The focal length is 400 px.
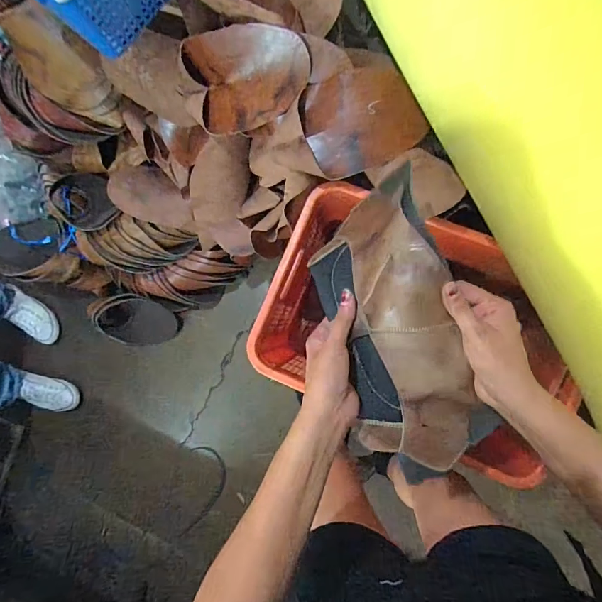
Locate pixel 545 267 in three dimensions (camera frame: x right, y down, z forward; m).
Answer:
(0.676, -0.093, 1.099)

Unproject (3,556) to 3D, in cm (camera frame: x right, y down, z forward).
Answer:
(-82.6, 71.0, 110.2)

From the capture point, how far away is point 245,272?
1.263m

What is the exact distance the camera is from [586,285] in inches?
40.41

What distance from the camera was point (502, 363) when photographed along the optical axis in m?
0.355

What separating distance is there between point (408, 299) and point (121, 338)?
1.167 m

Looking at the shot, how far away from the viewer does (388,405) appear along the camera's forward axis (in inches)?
16.16

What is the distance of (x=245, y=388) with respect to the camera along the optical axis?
1311 millimetres

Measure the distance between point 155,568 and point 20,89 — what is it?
4.403 feet

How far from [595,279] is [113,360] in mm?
1430

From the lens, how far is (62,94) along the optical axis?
0.898 metres

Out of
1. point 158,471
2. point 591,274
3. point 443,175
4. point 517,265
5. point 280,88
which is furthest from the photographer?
point 158,471

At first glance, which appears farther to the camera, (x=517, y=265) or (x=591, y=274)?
(x=517, y=265)

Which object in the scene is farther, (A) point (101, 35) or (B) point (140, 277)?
(B) point (140, 277)

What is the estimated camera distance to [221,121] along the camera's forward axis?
0.725 m

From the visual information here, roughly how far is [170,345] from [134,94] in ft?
2.473

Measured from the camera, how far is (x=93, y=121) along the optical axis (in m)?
0.920

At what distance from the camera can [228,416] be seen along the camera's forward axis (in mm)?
1296

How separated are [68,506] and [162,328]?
0.609 metres

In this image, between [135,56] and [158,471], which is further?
[158,471]

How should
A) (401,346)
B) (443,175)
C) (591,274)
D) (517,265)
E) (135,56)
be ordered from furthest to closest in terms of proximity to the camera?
1. (517,265)
2. (591,274)
3. (135,56)
4. (443,175)
5. (401,346)

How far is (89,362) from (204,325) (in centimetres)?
40.7

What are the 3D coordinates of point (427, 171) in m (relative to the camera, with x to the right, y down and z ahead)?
(0.188, -0.192, 0.590)
